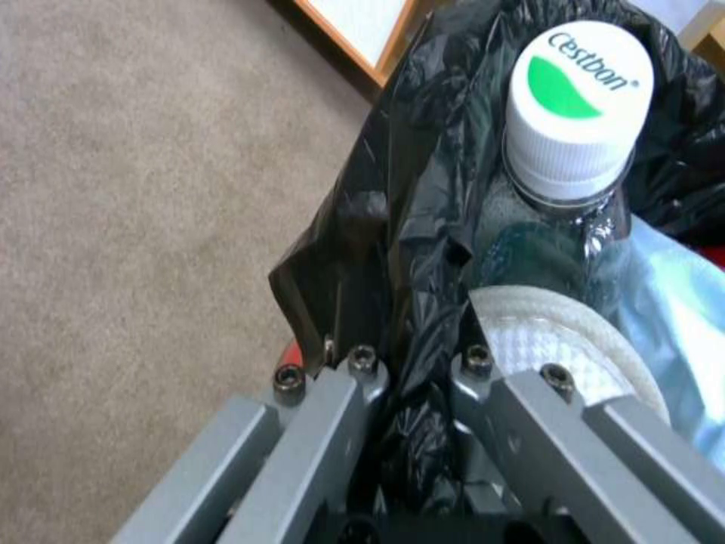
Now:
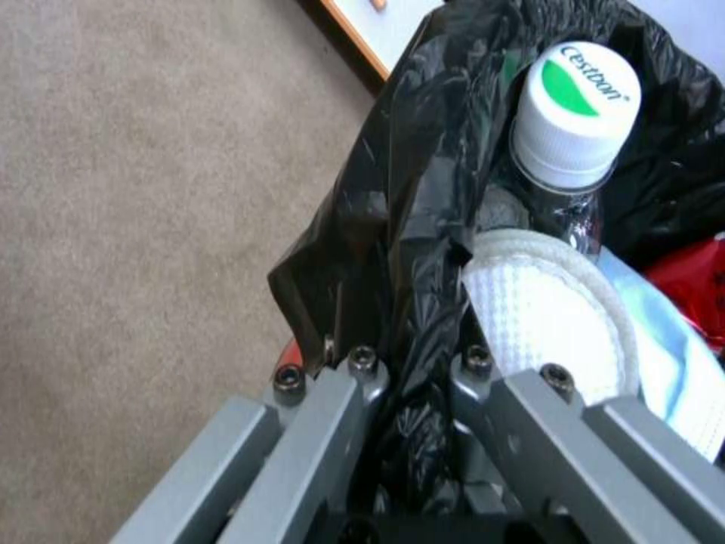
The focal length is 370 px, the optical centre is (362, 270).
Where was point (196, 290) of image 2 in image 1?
[155, 291]
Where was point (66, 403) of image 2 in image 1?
[14, 427]
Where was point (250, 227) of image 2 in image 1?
[211, 219]
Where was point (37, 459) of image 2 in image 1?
out of view
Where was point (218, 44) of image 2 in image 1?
[165, 37]
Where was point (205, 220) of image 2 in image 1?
[160, 218]
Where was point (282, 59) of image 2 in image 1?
[235, 44]
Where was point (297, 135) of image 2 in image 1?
[257, 119]
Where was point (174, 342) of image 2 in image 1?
[134, 347]
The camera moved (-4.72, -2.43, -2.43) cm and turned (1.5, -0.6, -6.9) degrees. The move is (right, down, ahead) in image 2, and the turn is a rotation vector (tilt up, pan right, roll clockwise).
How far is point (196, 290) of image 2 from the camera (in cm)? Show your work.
In image 1: (155, 291)
Lens distortion: small
Without the rotation = (155, 291) rotated by (-1.5, 0.6, 6.9) degrees = (158, 276)
Shift in x = 158 - 196 = -38 px
Pixels from centre = 158 - 362 = -204 px
Depth = (focal length * move right - pixels from centre * move ahead) / shift = (370 * (-4.72) - (-204) * (-2.43)) / (-38) = (-1746.4 - 495.72) / (-38) = -2242.12 / (-38) = 59.0 cm
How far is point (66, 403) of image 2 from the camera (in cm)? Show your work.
In image 1: (14, 427)
Lens distortion: small, but non-square pixels can throw off triangulation
Depth ~ 44.9 cm
